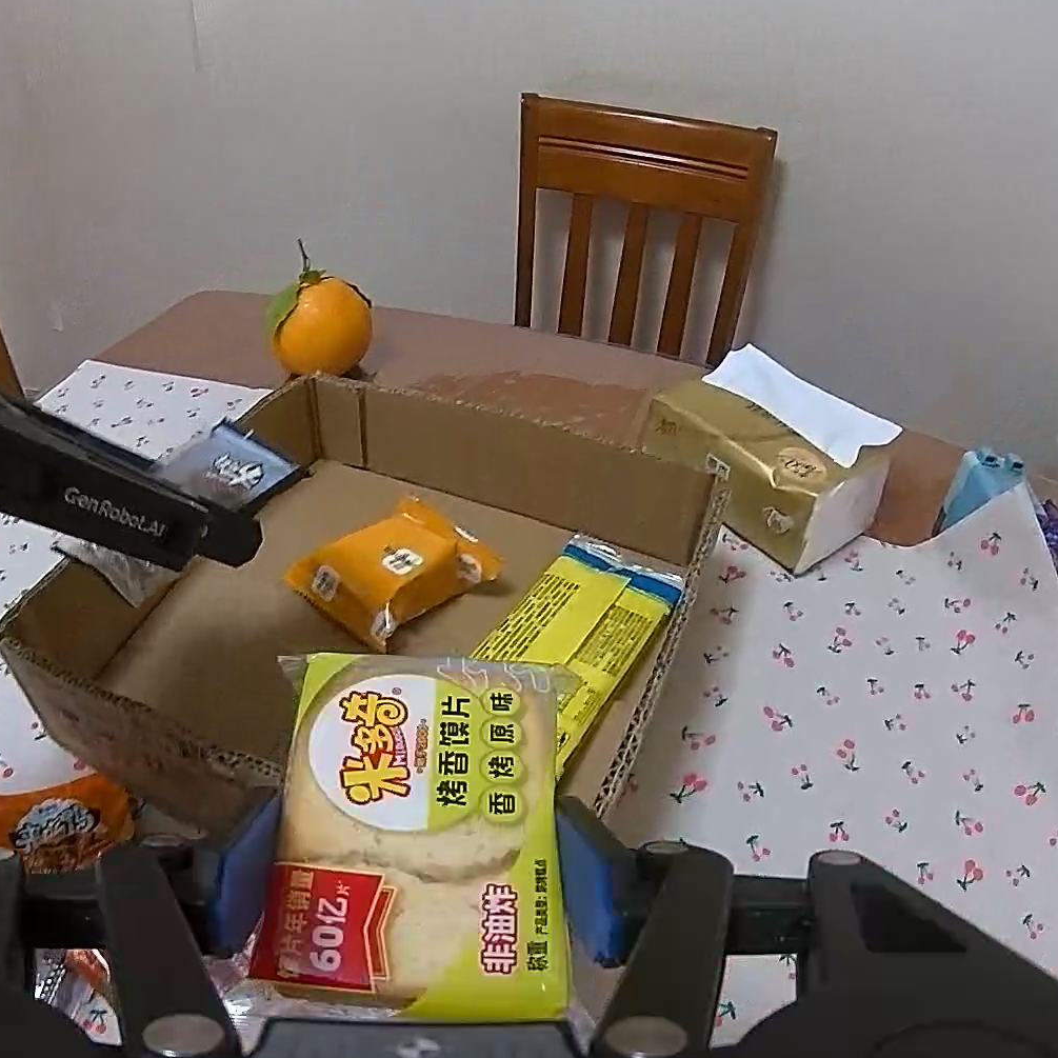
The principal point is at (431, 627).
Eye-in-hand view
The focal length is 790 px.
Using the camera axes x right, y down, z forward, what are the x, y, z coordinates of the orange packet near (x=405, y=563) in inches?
(-0.2, -1.2, 14.5)
